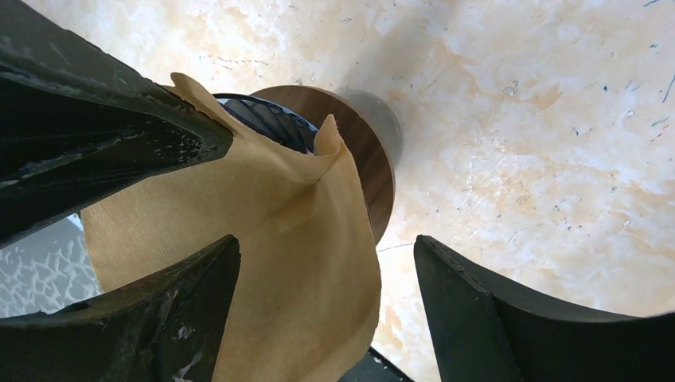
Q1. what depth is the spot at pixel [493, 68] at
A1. 10.2 in

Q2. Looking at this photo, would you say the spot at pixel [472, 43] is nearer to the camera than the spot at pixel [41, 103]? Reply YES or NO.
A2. NO

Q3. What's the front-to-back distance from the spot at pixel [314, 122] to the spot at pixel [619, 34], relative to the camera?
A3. 3.1 in

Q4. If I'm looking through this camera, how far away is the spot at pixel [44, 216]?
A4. 3.4 in

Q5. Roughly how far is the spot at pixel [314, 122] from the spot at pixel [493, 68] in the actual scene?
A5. 6.9 in

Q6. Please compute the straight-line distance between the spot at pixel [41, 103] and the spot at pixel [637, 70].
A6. 12.8 in

